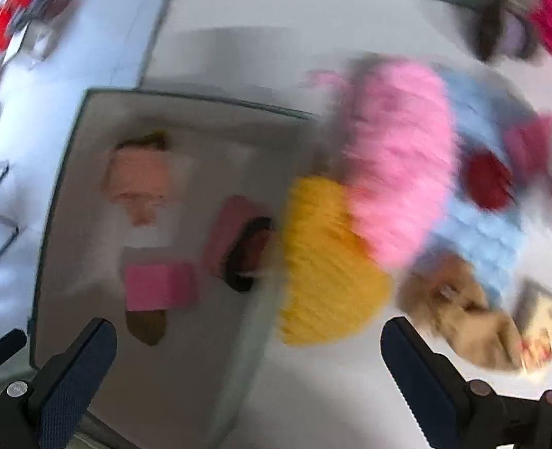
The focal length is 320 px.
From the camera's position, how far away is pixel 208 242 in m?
0.279

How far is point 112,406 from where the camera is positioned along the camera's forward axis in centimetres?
23.5

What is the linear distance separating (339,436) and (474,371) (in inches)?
5.55

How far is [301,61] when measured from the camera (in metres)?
0.287

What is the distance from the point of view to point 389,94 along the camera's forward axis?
207 mm

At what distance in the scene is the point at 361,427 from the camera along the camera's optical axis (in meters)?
0.247

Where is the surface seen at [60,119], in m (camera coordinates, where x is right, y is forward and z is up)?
(-0.935, 1.108, 0.473)

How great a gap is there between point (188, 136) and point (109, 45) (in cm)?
120.7

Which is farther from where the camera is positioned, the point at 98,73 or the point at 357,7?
the point at 98,73

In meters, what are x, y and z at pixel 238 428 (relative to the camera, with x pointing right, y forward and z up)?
(-0.034, 0.275, -0.209)

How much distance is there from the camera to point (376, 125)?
0.202 m

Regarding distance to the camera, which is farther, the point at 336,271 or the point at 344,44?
the point at 344,44

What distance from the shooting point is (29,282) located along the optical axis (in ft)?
3.614

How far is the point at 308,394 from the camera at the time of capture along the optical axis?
26.3cm

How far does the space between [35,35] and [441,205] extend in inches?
78.51

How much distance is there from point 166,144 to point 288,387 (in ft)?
0.837

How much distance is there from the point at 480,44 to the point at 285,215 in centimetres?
27.2

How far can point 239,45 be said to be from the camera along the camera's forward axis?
0.304m

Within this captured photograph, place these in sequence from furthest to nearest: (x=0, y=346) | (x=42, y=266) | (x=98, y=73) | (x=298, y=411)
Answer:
(x=98, y=73), (x=298, y=411), (x=42, y=266), (x=0, y=346)

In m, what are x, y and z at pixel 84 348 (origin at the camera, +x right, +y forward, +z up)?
(-0.059, 0.080, -0.039)

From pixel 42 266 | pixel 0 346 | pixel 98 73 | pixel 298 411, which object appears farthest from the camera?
pixel 98 73

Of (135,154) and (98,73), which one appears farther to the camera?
(98,73)

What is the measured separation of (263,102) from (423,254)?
0.663 feet
